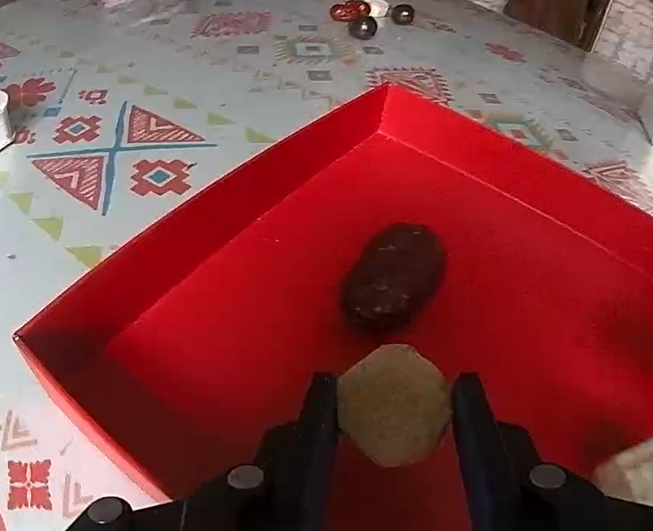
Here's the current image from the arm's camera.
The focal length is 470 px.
For this image, determine the depth of the spot at pixel (644, 310). [millimetres]
205 mm

In this picture, how far from the camera is the spot at pixel (438, 431) (millimetres)?
108 mm

Find how much deeper the spot at pixel (478, 62) is than the spot at pixel (105, 249) in this image. [millimetres]
232 mm

How far away does the spot at pixel (235, 4) sit from the point where this was shot (millimetres)?
445 mm

Which is closer: the spot at pixel (529, 156), the spot at pixel (298, 34)?
the spot at pixel (529, 156)

